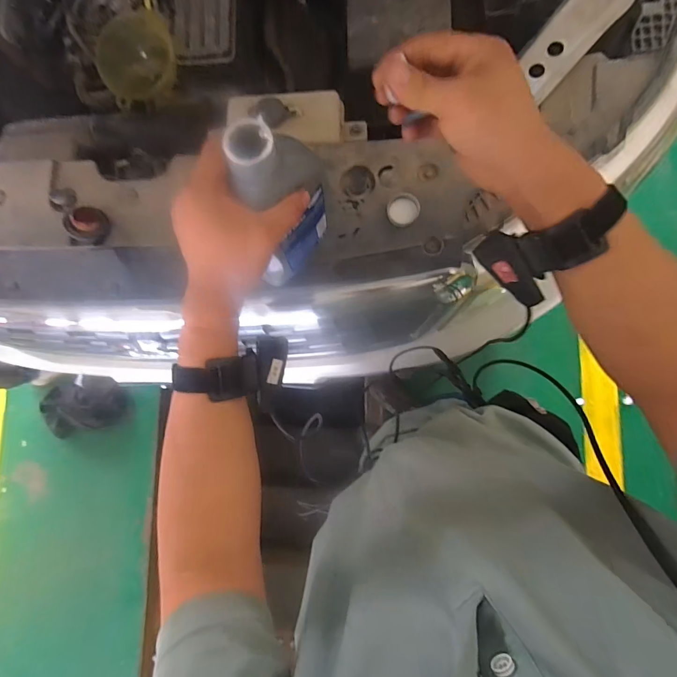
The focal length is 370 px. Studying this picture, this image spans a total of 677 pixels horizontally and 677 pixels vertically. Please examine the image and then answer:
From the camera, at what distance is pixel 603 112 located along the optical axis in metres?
0.48

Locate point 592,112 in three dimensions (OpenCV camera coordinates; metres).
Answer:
(0.334, -0.297, 0.488)

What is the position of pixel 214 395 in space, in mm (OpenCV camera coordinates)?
(-103, 47, 307)

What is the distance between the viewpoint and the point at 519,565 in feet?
0.79

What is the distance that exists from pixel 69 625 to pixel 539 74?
2336mm

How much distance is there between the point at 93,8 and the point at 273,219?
781mm

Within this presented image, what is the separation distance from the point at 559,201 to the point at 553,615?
26.2 cm

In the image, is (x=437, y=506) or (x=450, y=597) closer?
(x=450, y=597)

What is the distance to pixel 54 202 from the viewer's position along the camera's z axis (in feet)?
1.75

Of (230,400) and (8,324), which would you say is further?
(8,324)

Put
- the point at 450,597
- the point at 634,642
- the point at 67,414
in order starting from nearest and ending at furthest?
the point at 634,642
the point at 450,597
the point at 67,414

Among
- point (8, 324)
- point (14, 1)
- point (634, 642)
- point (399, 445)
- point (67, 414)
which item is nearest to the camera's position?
point (634, 642)

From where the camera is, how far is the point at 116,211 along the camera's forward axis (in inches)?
21.24

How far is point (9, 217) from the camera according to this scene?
54.6 cm

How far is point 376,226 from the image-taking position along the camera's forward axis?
1.613ft

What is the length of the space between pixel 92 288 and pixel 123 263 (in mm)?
55

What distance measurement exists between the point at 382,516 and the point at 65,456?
167.5 centimetres

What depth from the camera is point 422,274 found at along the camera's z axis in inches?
19.84

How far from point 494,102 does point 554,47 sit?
35.1 centimetres

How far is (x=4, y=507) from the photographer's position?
1561 mm

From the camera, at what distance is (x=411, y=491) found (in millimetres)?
388

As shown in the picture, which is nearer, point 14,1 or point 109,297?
point 109,297

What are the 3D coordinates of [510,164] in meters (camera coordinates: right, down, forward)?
(0.124, -0.126, 0.268)
